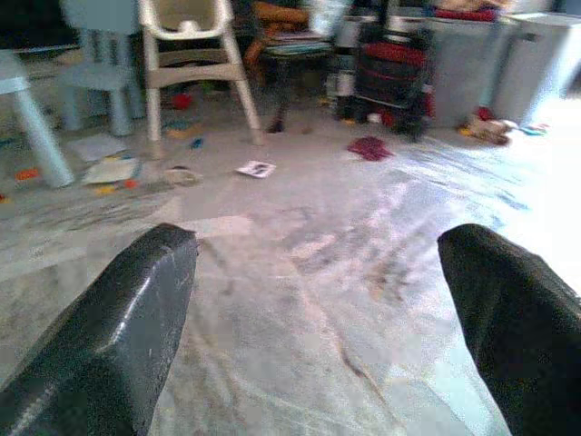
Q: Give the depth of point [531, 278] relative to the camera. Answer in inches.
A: 2.8 in.
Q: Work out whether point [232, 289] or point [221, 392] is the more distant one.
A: Point [232, 289].
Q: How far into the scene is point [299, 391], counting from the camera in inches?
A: 34.8 in.
